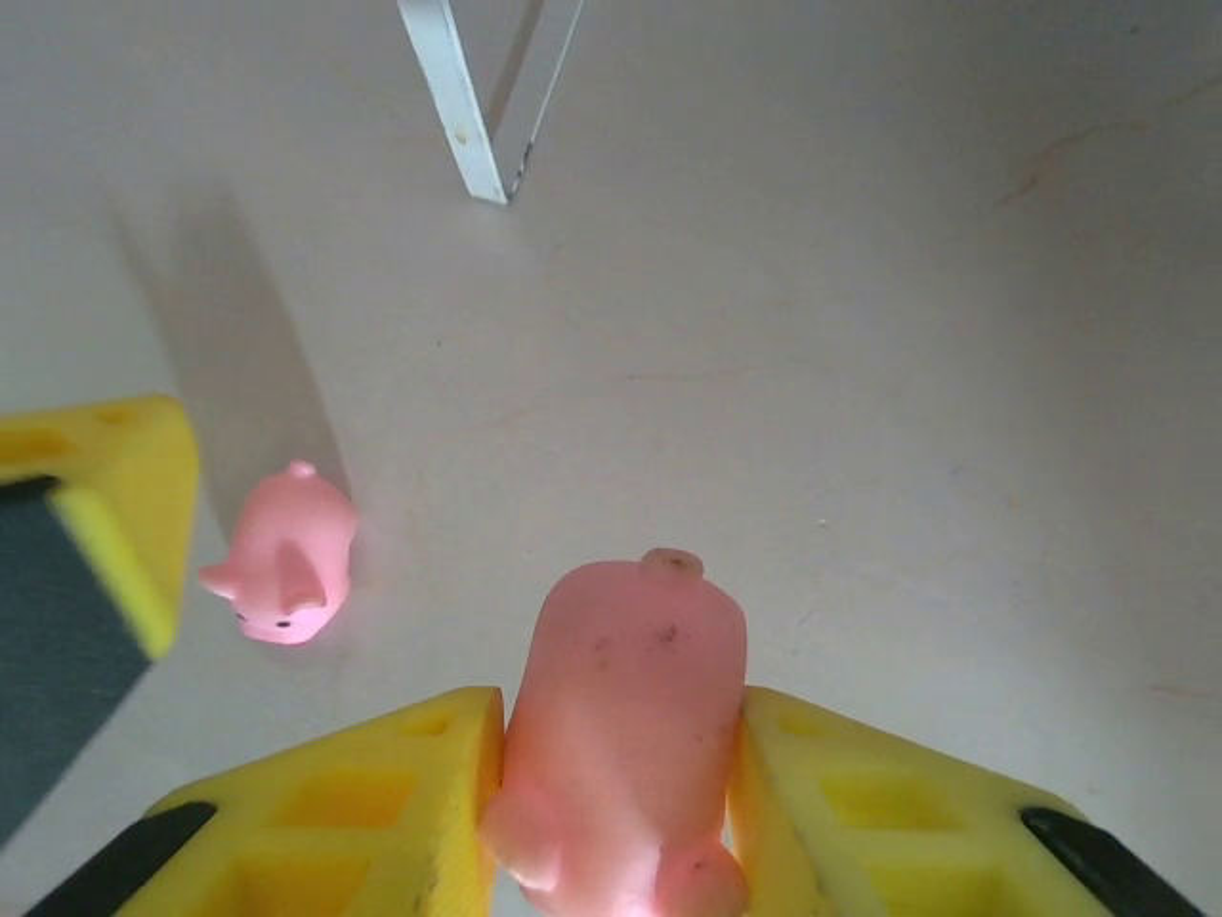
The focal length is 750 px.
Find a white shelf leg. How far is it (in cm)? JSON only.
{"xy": [461, 106], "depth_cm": 17.8}
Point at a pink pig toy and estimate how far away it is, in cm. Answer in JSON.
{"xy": [621, 690], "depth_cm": 8.4}
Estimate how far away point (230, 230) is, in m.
0.228
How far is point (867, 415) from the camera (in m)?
0.216
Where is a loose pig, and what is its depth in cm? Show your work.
Location: (279, 558)
Edges: (237, 616), (345, 494)
Size in the image = sqrt((345 - 237)^2 + (616 - 494)^2) = 163 px
Physical size ≈ 4.0 cm
Distance from the camera = focal length * physical size / size in the image = 750 * 4.0 / 163 = 18.4 cm
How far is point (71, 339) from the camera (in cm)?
22.5
